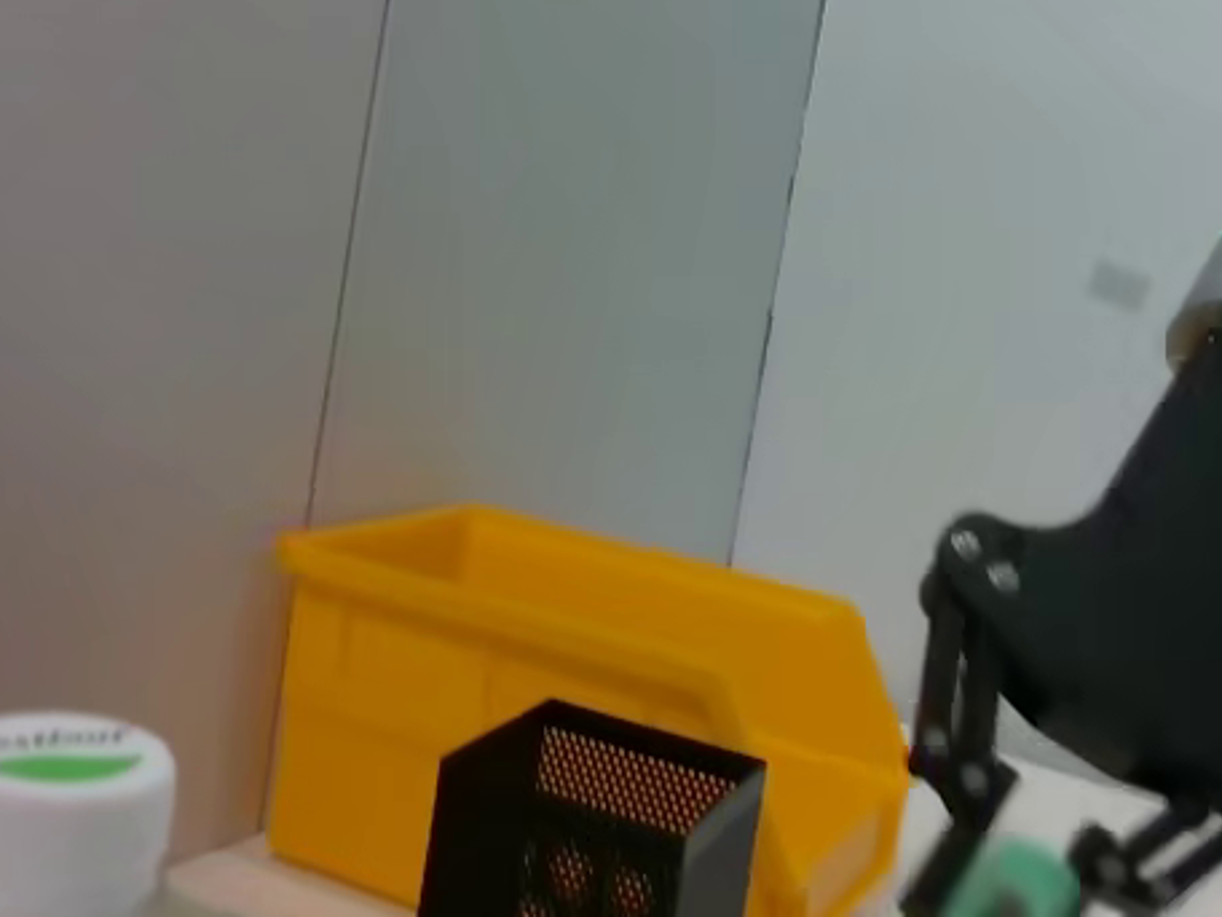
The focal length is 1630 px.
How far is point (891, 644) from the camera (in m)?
0.963
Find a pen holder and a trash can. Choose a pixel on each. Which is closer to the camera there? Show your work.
Pen holder: at (582, 827), depth ≈ 42.3 cm
Trash can: at (598, 652), depth ≈ 55.0 cm
Compare the depths: 42.3 < 55.0
Closer to the camera: pen holder
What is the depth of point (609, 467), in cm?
85.3
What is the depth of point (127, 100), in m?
0.523
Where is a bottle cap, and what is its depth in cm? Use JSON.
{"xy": [46, 811], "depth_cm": 20.9}
